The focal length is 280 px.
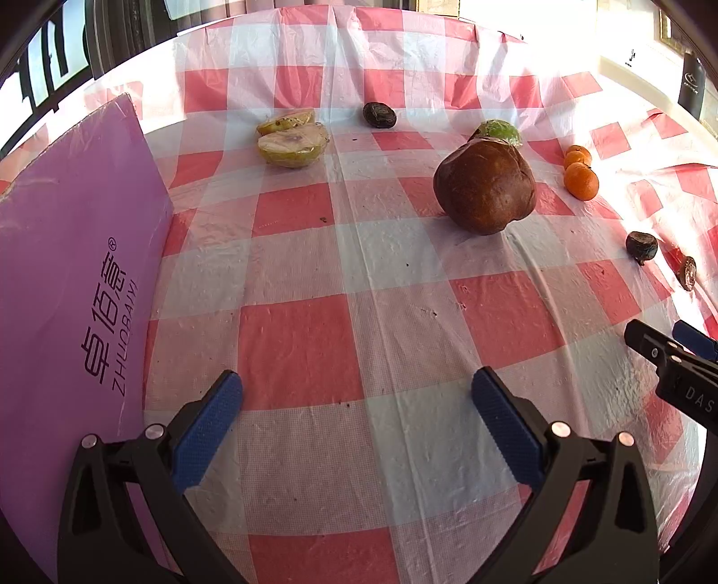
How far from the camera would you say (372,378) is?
11.6cm

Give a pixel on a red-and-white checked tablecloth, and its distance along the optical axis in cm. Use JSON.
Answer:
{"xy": [305, 346], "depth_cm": 12.6}

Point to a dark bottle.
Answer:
(691, 85)

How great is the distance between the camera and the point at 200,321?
0.436 feet

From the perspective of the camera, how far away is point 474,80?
0.27 metres

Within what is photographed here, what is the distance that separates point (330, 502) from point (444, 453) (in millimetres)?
50

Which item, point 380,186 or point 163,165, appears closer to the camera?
point 380,186

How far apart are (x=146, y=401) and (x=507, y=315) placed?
19.6cm

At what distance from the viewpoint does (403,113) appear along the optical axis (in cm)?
29.7

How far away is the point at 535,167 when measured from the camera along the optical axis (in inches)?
9.77

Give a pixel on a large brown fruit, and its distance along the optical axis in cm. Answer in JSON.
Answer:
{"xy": [485, 186], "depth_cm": 13.4}

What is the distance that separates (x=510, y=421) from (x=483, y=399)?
2.3cm

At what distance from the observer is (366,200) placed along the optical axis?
19.2 cm

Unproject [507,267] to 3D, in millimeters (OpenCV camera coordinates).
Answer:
(93, -18, 154)

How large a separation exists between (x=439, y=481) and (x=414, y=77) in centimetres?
39.6

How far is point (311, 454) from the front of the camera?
9.7 cm

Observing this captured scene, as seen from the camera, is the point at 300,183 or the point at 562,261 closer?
the point at 562,261

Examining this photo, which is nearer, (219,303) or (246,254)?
(219,303)

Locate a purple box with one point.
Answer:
(67,278)

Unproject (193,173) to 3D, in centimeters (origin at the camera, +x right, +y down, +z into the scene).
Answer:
(-17.7, -13.2, 23.8)

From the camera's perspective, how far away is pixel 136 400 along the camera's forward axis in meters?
0.10
